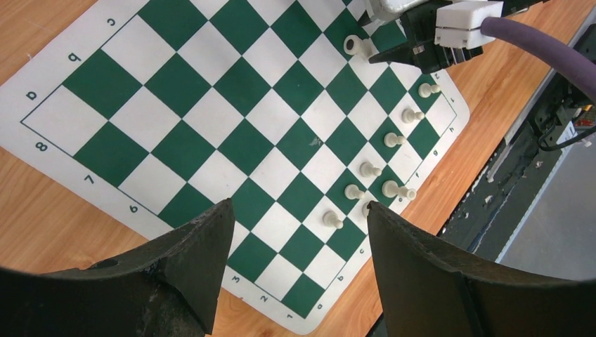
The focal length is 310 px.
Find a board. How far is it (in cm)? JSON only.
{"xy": [191, 103], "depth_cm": 24.9}
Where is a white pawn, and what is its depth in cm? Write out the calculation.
Position in the image: (393, 140)
Opposite edges: (384, 140), (406, 140)
Apparent span = 406 − 384 = 22 px
Real span ≈ 2.4 cm
Distance from the camera = focal length × real span ÷ apparent span = 310 × 2.4 ÷ 22 = 33.8 cm
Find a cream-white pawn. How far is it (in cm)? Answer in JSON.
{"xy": [332, 221], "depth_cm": 30.7}
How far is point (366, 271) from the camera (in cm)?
34.8
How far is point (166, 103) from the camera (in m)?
0.24
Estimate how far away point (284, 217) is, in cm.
29.6
